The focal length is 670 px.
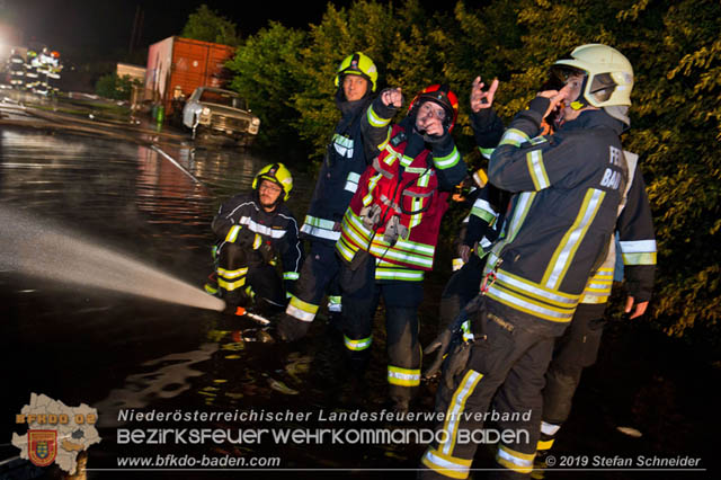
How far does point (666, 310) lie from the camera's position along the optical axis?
706cm

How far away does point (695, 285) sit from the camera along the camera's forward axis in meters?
6.52

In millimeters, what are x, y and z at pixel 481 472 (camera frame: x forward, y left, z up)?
(3672, -661, -1269)

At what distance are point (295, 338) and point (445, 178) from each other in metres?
1.72

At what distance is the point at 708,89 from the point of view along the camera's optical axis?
645 cm

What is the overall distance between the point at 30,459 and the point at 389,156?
96.6 inches

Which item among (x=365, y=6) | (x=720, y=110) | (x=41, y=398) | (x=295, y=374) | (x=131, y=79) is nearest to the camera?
(x=41, y=398)

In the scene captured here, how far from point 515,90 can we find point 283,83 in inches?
673

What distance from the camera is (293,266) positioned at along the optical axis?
18.7ft

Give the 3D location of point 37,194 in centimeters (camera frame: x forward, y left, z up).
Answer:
(927, 445, 63)

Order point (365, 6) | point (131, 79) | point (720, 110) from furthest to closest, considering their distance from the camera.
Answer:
point (131, 79), point (365, 6), point (720, 110)

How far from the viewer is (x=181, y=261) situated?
712cm

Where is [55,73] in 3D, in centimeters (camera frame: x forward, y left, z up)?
(5403, 2446, 1334)

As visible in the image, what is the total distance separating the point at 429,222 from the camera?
4070 mm

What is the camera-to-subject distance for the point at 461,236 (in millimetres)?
4621

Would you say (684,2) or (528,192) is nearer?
(528,192)

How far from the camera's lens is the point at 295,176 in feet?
61.1

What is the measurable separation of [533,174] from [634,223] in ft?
3.52

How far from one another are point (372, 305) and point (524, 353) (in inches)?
53.6

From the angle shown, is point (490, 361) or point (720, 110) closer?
point (490, 361)

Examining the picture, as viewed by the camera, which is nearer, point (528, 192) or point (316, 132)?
point (528, 192)

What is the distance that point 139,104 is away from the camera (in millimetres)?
47531

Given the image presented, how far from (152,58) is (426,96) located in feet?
165
